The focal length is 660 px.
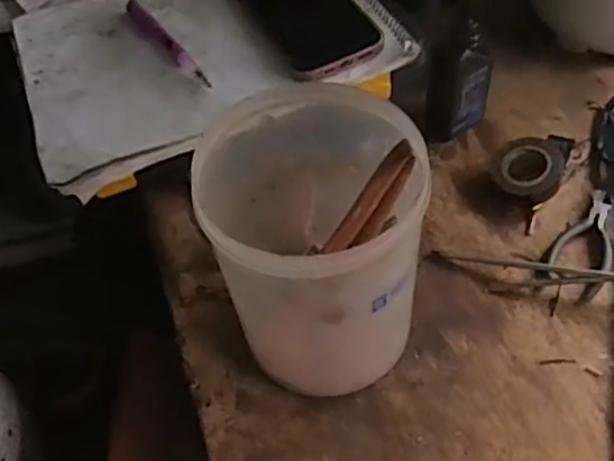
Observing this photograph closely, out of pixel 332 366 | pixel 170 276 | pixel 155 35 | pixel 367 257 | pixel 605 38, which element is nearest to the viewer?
pixel 367 257

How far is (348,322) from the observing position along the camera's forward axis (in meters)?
0.39

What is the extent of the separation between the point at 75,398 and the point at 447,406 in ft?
1.71

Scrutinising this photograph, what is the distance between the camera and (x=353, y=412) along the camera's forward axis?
0.47 metres

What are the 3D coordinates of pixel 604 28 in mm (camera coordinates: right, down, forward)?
(297, -200, 664)

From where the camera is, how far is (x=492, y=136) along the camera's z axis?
2.103 ft

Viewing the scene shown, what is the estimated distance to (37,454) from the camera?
78.3cm

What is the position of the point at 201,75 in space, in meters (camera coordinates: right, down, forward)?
(-0.084, -0.124, 0.554)

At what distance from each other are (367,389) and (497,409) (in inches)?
3.73

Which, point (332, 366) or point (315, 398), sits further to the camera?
point (315, 398)

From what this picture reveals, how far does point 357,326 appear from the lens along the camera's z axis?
399mm

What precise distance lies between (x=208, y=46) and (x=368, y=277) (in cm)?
31.0

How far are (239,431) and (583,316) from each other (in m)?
0.28

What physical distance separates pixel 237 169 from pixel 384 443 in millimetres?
213

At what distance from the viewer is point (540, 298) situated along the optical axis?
0.51 metres

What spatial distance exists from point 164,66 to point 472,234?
11.60 inches

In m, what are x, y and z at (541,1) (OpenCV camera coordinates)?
(0.254, -0.245, 0.725)

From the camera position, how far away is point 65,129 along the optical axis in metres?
0.54

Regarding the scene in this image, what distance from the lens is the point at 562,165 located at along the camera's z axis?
0.56 m

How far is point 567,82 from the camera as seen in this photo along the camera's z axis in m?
0.69

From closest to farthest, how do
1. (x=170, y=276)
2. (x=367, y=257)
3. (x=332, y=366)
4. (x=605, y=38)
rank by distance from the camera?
(x=367, y=257)
(x=332, y=366)
(x=170, y=276)
(x=605, y=38)

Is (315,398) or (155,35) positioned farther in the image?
(155,35)

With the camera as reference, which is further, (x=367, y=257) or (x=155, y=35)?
(x=155, y=35)
